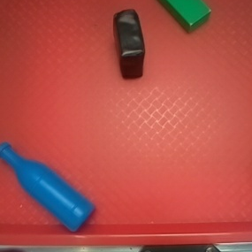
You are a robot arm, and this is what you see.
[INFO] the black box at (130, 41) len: 6.2 cm
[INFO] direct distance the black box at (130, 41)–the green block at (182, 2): 8.5 cm
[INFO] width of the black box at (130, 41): 2.2 cm
